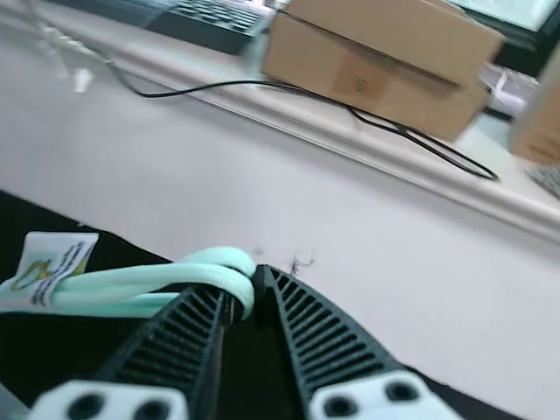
**Question:** What's the distance to the point at x=530, y=279 from the camera position in metres?
**Answer:** Estimated at 0.432m.

**Question:** Of the two, the point at x=404, y=405 and the point at x=157, y=326, which one is farther back?
**Answer:** The point at x=157, y=326 is the farther one.

**Question:** From the point at x=440, y=215, how far is the point at x=423, y=241 in metres?
**Answer:** Around 0.033m, point to point.

